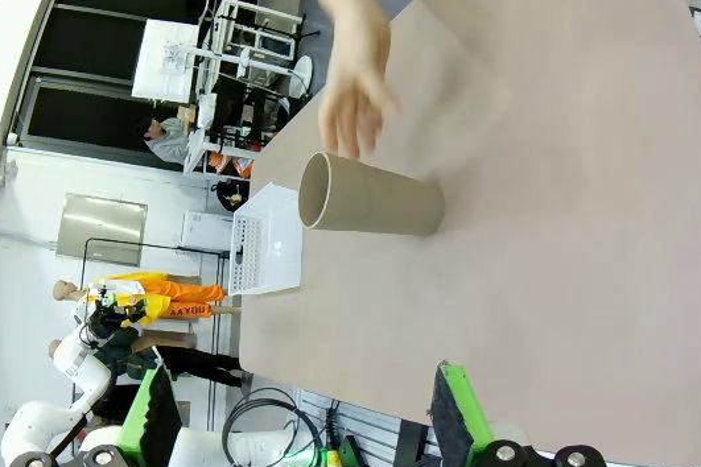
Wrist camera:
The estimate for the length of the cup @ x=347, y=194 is 0.168 m.
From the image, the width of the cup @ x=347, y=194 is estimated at 0.069 m.
